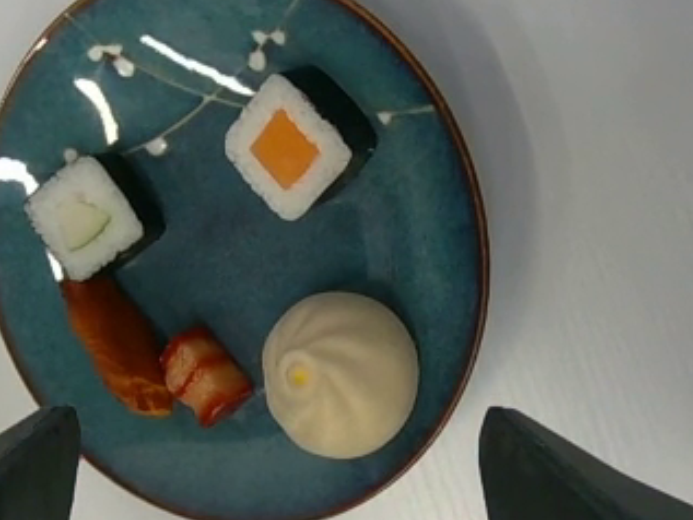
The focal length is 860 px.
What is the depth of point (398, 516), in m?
0.342
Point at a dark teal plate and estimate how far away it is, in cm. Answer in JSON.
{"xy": [158, 53], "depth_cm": 32.2}
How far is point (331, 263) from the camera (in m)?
0.321
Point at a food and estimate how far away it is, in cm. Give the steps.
Position in the image: (337, 355)
Edge pixels: (341, 293), (341, 457)
Size in the image = 457 - 293 = 164 px
Actual size ≈ 5.7 cm
Distance = focal length * actual size / size in the image = 860 * 5.7 / 164 = 29.9 cm
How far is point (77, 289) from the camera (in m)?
0.343
